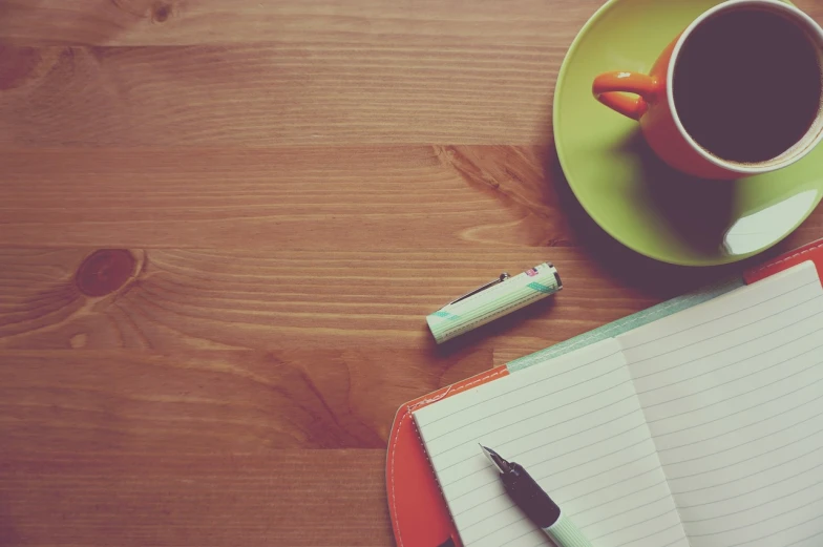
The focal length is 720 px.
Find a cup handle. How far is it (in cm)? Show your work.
Location: (626, 85)
Opposite edges: (592, 87), (654, 96)
Size in pixels = sqrt((654 - 592)^2 + (96 - 87)^2) = 63 px
True size: about 2.6 cm
Distance from the camera = focal length * true size / size in pixels = 720 * 2.6 / 63 = 29.7 cm
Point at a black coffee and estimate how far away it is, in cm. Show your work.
Location: (747, 85)
Opposite edges: (732, 161), (762, 11)
Size in pixels = sqrt((762 - 732)^2 + (161 - 11)^2) = 153 px
True size: about 6.6 cm
Distance from the camera = focal length * true size / size in pixels = 720 * 6.6 / 153 = 31.1 cm
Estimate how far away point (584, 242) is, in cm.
35.8
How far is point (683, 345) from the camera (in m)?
0.345
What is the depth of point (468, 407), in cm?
34.6
